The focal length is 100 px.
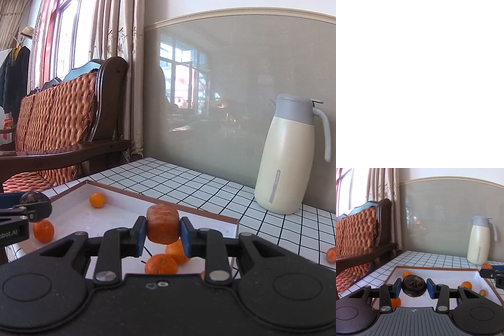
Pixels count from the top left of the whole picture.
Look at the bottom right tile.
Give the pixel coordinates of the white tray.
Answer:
[453, 279]

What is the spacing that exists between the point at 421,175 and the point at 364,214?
53.6 centimetres

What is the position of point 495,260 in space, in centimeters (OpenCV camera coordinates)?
(55.7, 5.2, 54.5)

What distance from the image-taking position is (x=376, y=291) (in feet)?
0.280

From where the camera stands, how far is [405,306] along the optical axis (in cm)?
22.9

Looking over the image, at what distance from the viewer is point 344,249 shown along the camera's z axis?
0.691 meters

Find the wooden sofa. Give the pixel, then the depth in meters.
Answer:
[353,240], 0.642 meters

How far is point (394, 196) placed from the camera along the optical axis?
2.062 ft

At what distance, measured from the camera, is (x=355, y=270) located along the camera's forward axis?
2.115 feet

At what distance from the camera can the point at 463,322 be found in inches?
1.69

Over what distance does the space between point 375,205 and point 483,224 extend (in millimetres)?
729

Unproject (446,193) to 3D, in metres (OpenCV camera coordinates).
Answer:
(0.188, -0.402, 0.559)

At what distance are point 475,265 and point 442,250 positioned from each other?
0.261 m

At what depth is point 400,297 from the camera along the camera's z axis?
0.854 feet

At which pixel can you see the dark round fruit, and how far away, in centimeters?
(414,287), 12.7 centimeters

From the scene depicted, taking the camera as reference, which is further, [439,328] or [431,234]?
[431,234]

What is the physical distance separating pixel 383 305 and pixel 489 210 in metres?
0.733

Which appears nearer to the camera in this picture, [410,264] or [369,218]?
[410,264]

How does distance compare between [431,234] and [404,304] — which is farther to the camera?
[431,234]

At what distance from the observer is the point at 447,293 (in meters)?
0.082
